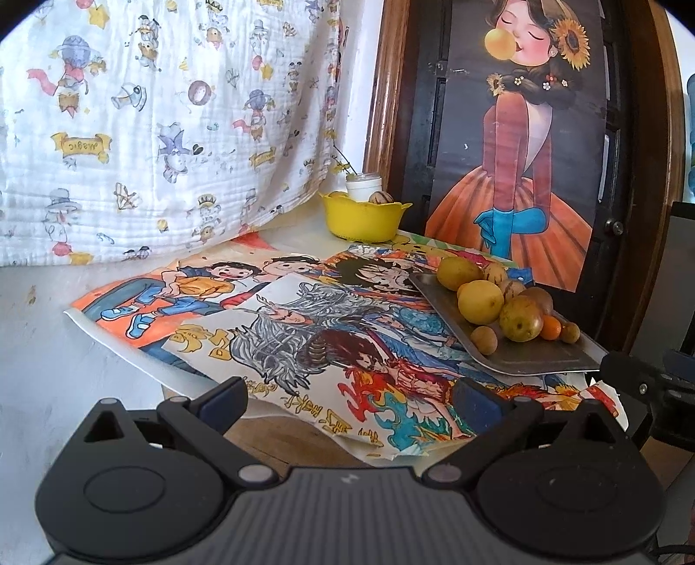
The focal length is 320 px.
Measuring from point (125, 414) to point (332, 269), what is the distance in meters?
0.44

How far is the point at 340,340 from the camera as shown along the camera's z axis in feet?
0.89

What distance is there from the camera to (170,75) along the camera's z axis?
0.854 feet

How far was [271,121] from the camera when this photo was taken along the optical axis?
45.3 cm

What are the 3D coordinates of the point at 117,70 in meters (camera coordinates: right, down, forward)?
(-0.235, -0.233, 0.198)

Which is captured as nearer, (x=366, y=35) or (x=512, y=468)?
(x=512, y=468)

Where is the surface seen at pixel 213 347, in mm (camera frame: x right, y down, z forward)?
(-100, 34, 224)

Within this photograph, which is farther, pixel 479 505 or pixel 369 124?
pixel 369 124

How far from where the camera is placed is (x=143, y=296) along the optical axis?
11.86 inches

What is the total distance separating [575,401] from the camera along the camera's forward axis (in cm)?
22.5

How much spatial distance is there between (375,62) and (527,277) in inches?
27.21

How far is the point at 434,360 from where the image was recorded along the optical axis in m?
0.28

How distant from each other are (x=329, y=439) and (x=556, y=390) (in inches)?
8.12

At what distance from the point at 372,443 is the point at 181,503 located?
142mm

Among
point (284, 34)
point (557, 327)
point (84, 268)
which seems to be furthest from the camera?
point (284, 34)

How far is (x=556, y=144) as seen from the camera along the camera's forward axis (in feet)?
2.67

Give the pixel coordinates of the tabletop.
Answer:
[39, 347]

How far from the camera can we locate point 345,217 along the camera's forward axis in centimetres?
68.1
